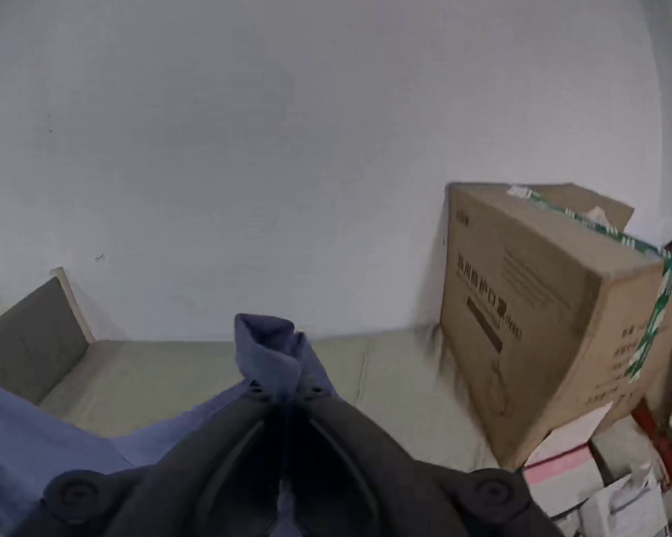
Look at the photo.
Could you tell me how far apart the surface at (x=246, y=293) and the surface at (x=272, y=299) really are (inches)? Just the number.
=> 3.6
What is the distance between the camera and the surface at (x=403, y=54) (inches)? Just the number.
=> 26.6
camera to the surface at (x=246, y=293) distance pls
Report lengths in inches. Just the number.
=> 38.0
